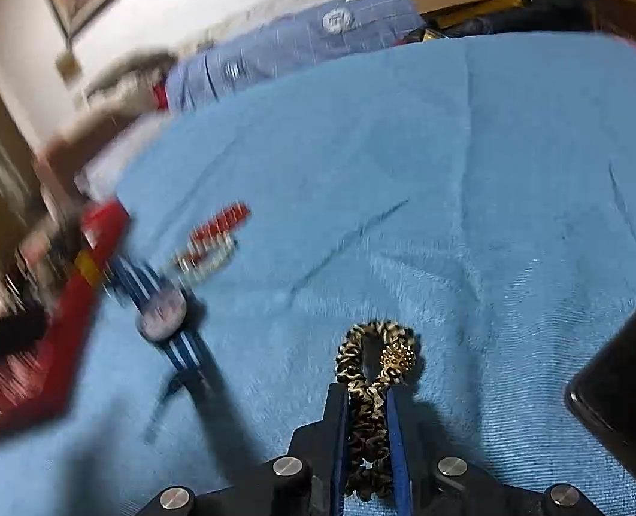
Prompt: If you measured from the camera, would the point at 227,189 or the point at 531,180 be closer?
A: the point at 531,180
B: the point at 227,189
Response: A

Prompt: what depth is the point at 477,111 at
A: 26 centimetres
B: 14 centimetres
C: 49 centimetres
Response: A

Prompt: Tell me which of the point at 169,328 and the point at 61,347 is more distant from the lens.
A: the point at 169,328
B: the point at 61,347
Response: B

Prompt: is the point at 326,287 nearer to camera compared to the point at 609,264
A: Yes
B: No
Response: B

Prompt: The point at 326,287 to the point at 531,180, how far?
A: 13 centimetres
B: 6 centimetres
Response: A

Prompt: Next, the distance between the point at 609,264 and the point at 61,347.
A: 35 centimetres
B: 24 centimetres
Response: A

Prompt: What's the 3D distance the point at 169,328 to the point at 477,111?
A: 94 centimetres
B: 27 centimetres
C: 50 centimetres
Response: B

